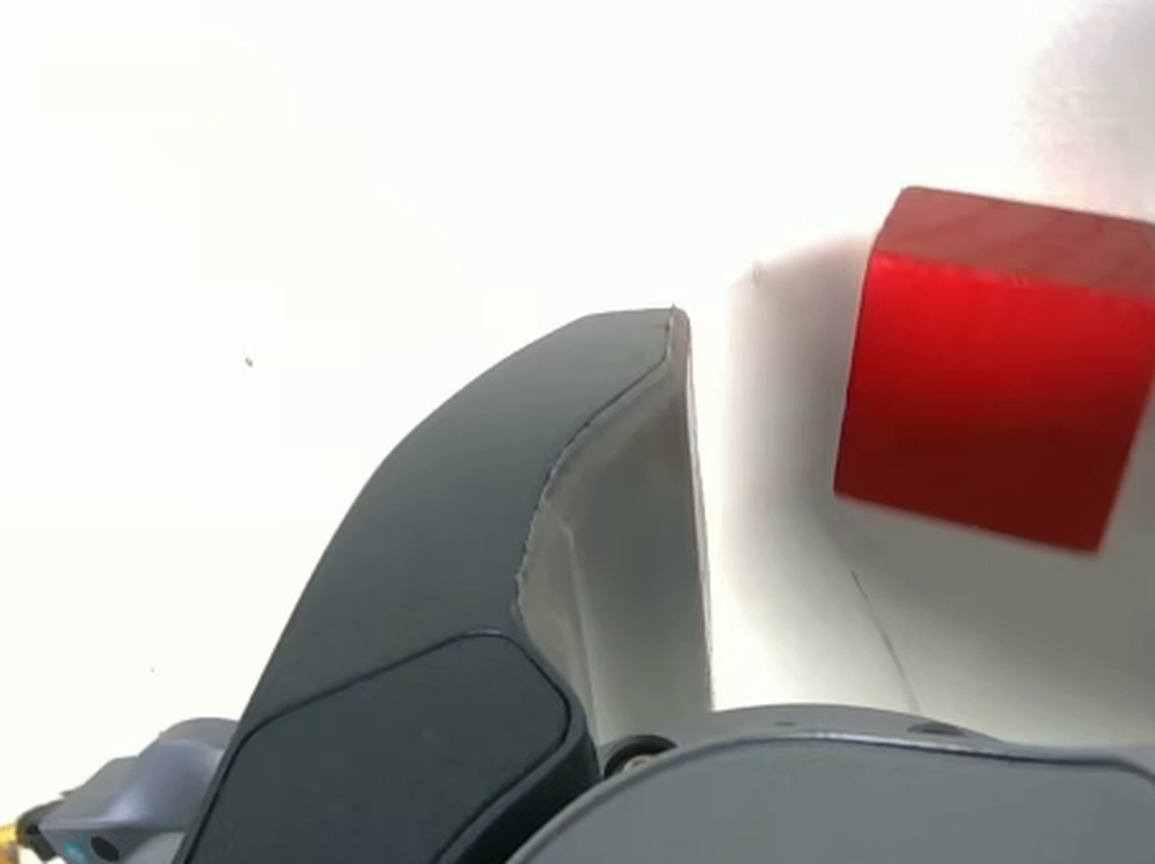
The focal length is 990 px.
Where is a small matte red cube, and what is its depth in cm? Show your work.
Pixel: (1014, 319)
Edge pixels: (858, 336), (1148, 394)
Apparent size = sqrt((1148 - 858)**2 + (394 - 336)**2) = 296 px
Real size ~ 3.8 cm
Distance from the camera = focal length * real size / apparent size = 990 * 3.8 / 296 = 12.7 cm
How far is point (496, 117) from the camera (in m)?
0.188
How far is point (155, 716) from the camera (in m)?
0.318
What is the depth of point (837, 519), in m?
0.202
